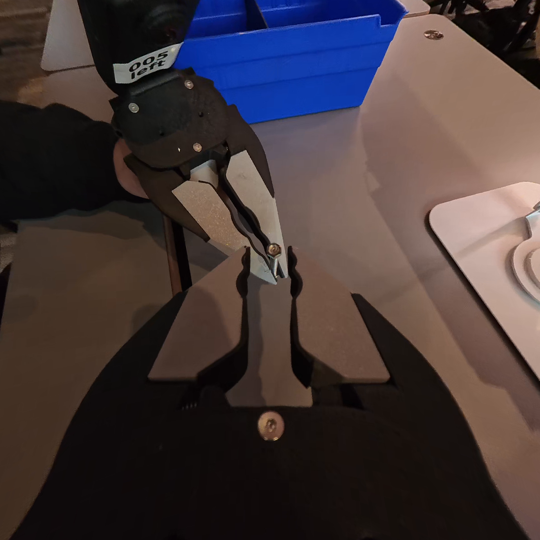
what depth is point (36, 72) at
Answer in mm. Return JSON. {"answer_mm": 1691}
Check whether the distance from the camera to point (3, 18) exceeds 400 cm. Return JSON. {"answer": false}
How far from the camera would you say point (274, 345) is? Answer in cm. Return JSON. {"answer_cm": 20.6}
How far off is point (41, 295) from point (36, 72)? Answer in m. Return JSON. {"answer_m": 2.586}
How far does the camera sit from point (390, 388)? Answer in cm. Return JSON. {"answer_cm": 6.1}
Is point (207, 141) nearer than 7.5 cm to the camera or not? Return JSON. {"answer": false}
